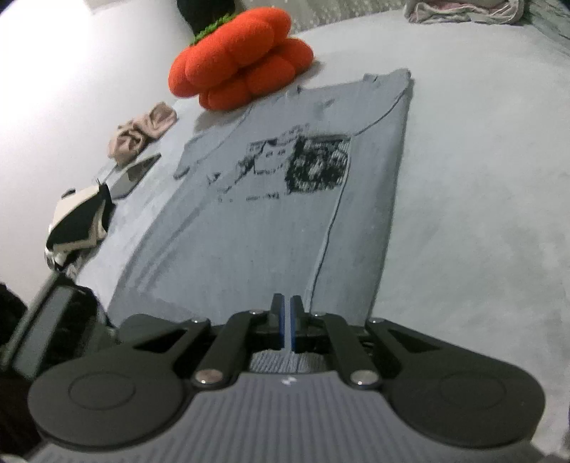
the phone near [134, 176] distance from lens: 649 mm
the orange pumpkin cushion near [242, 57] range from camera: 482 mm
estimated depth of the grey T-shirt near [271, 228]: 276 mm
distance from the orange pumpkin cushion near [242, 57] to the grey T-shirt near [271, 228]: 443 mm
